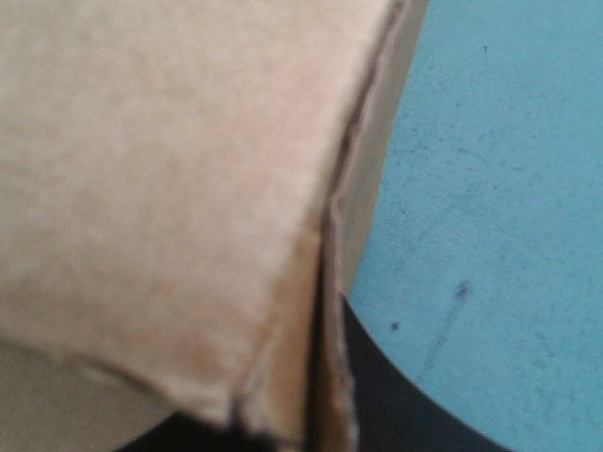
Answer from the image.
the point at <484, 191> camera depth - 24.2 centimetres
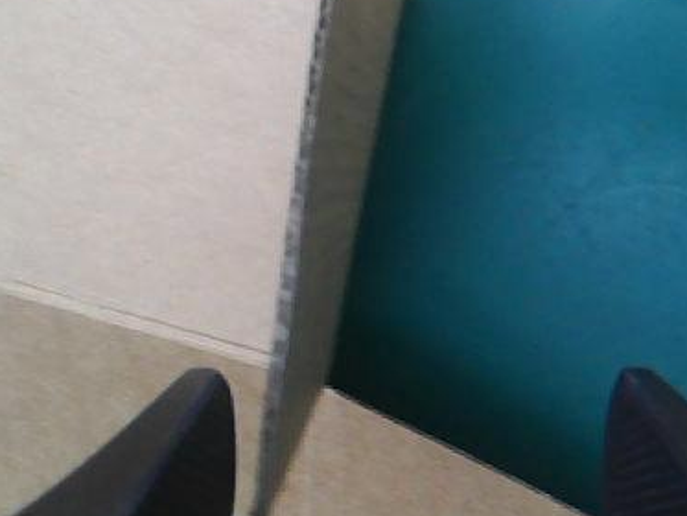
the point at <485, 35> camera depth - 19.3 centimetres
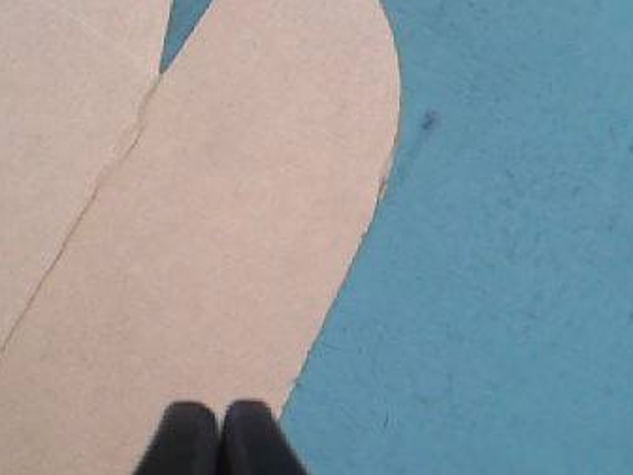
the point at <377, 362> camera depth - 35.5 centimetres
